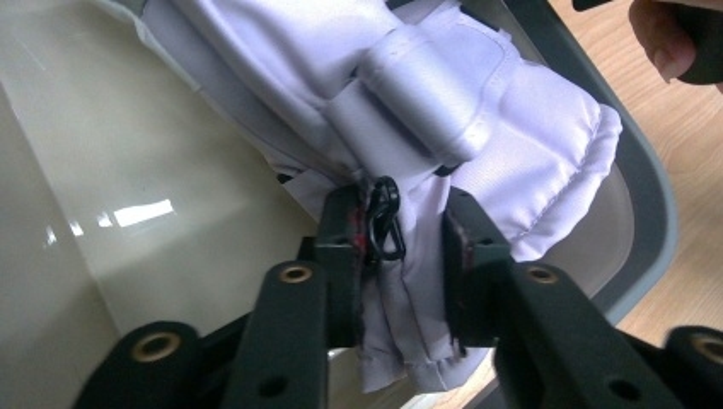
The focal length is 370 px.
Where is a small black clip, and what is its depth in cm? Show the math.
Pixel: (382, 225)
Opposite edges: (379, 179), (387, 259)
Size in the image = sqrt((387 - 379)**2 + (259 - 179)**2) = 80 px
Physical size ~ 1.9 cm
Distance = focal length * physical size / size in the image = 370 * 1.9 / 80 = 8.8 cm
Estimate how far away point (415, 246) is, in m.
0.09
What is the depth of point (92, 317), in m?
0.14
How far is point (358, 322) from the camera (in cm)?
8.0
